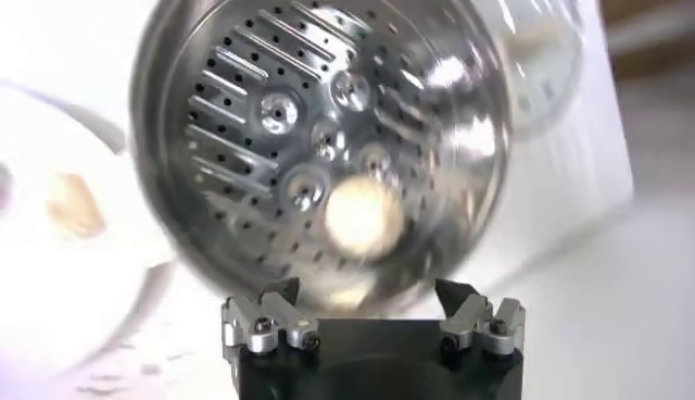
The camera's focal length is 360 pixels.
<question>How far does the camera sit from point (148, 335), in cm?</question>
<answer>roughly 45.0 cm</answer>
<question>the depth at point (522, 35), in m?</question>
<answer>roughly 0.594 m</answer>
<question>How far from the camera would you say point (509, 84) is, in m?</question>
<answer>roughly 0.595 m</answer>
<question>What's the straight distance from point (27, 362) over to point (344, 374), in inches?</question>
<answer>roughly 19.2 in</answer>
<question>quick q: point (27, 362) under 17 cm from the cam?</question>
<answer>no</answer>
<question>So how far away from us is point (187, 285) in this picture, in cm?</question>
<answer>roughly 45.9 cm</answer>
